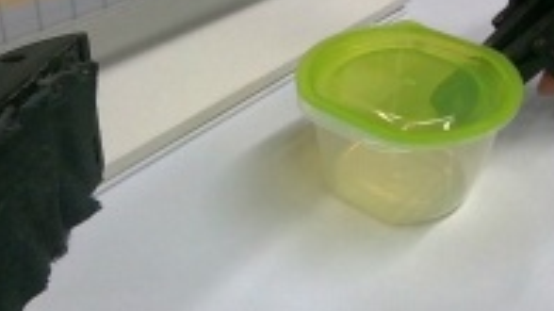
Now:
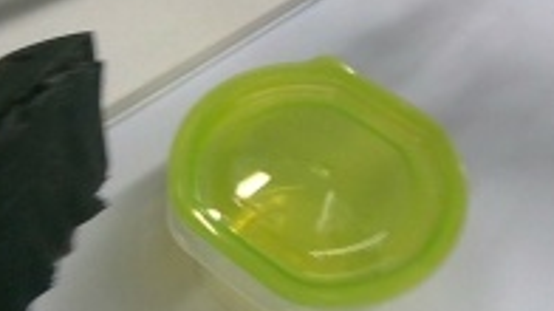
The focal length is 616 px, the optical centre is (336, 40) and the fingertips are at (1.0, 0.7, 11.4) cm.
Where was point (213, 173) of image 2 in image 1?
[330, 91]
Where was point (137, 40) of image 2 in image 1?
[227, 64]
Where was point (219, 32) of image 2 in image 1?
[294, 52]
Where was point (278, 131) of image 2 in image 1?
[373, 65]
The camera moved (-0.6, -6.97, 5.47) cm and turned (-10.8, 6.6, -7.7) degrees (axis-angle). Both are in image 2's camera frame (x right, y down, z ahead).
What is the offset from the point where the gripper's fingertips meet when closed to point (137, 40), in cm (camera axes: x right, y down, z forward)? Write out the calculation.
Match in image 1: (227, 64)
Lens distortion: small
Without the rotation = (227, 64) rotated by (10.8, -6.6, 7.7) degrees = (156, -74)
Disparity in y = -74 - 40 = -114 px
Pixels from centre = -74 - 40 = -114 px
Depth = (focal length * move down - pixels from centre * move ahead) / disparity = (616 * (-6.97) - (-114) * 5.47) / (-114) = (-4293.52 - (-623.58)) / (-114) = -3669.94 / (-114) = 32.2 cm
Right of the camera = (x - centre x) * depth / focal length = (137 - 336) * 32.2 / 616 = -10.4 cm
Down from the camera = (y - centre y) * depth / focal length = (40 - 40) * 32.2 / 616 = 0.0 cm
Offset = (right, down, depth) - fingertips = (-10.4, 0.0, 32.2) - (1.0, 0.7, 11.4) = (-11.4, -0.7, 20.8) cm
Between the fingers? no
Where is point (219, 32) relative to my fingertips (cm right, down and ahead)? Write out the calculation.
Match in image 1: (294, 52)
Lens distortion: small
Without the rotation = (294, 52) rotated by (10.8, -6.6, 7.7) degrees = (227, -76)
Disparity in y = -76 - 32 = -108 px
Pixels from centre = -76 - 40 = -116 px
Depth = (focal length * move down - pixels from centre * move ahead) / disparity = (616 * (-6.97) - (-116) * 5.47) / (-108) = (-4293.52 - (-634.52)) / (-108) = -3659 / (-108) = 33.9 cm
Right of the camera = (x - centre x) * depth / focal length = (219 - 336) * 33.9 / 616 = -6.4 cm
Down from the camera = (y - centre y) * depth / focal length = (32 - 40) * 33.9 / 616 = -0.4 cm
Offset = (right, down, depth) - fingertips = (-6.4, -0.4, 33.9) - (1.0, 0.7, 11.4) = (-7.4, -1.1, 22.5) cm
Between the fingers? no
